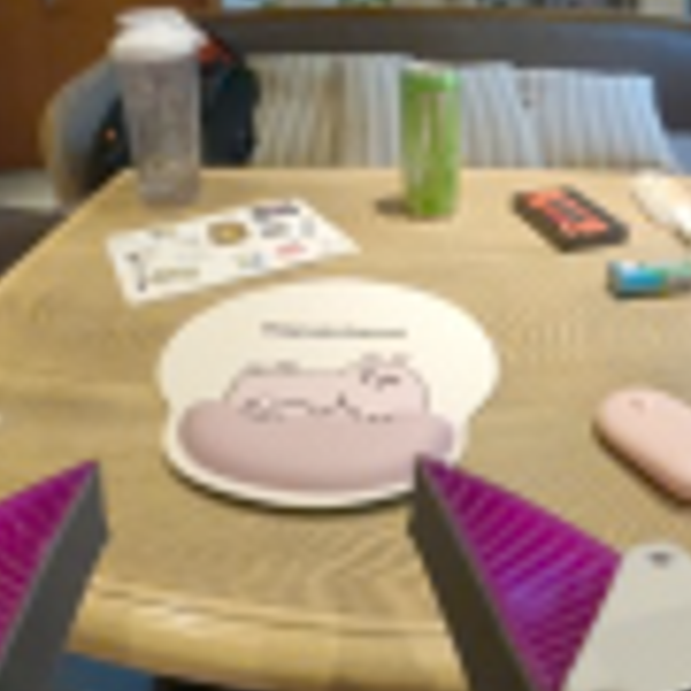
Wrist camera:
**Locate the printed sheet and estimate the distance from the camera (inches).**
<226, 257>, 24.0 in

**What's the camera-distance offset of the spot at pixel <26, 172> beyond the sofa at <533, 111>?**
70.1 in

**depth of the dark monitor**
can't see any dark monitor

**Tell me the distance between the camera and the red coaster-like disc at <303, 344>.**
red coaster-like disc not found

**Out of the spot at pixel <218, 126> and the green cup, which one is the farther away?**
the spot at pixel <218, 126>

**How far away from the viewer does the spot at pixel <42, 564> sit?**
4.3 in

